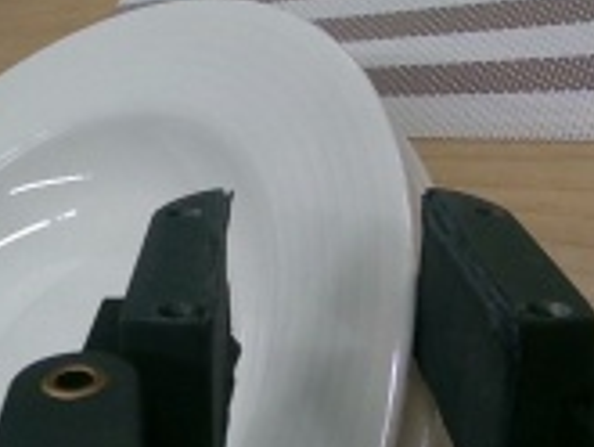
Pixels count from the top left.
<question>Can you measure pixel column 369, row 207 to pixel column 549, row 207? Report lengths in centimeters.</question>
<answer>It's about 8.5 cm.</answer>
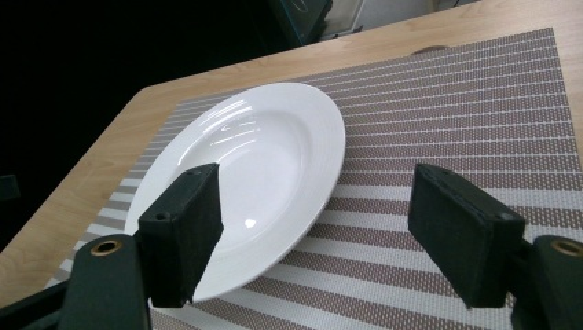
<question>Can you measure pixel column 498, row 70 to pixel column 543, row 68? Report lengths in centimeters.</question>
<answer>It's about 2.7 cm.</answer>
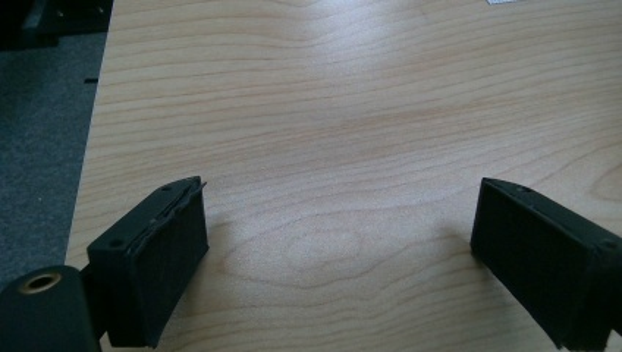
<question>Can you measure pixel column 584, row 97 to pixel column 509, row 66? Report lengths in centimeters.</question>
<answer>It's about 3.1 cm.</answer>
